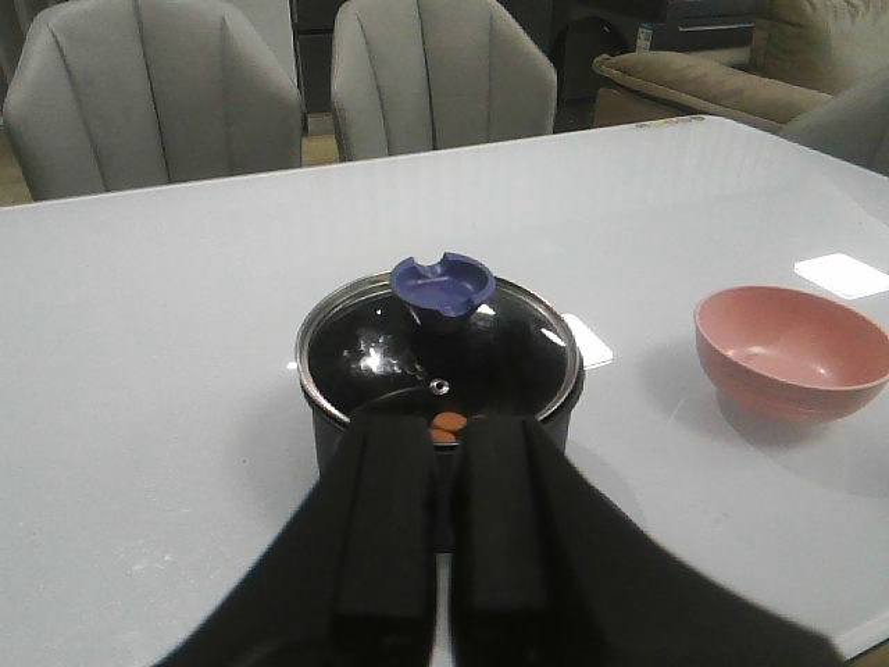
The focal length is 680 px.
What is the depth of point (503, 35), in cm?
140.7
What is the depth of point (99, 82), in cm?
121.8
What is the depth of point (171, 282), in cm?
66.2
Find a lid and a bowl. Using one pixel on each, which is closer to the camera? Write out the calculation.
Lid: at (350, 367), depth ≈ 40.2 cm
Bowl: at (795, 355), depth ≈ 53.3 cm
Depths: 40.2 < 53.3
Closer: lid
